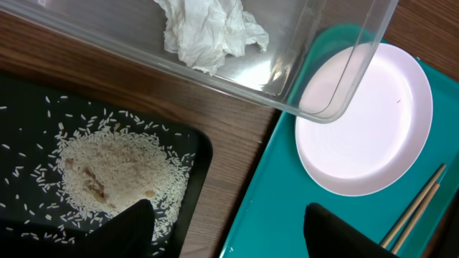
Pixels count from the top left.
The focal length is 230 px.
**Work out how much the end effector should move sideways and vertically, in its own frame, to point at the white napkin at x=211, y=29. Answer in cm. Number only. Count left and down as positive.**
[1.6, -6.1]

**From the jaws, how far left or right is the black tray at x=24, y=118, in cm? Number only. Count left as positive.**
19.9

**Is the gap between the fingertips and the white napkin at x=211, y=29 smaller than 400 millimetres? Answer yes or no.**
Yes.

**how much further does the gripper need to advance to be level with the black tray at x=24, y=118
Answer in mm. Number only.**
135

